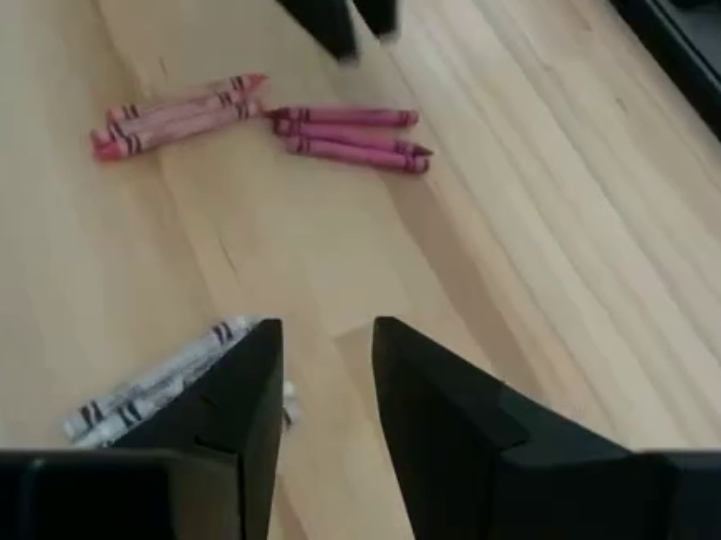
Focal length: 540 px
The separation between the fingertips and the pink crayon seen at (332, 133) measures 20.4 cm.
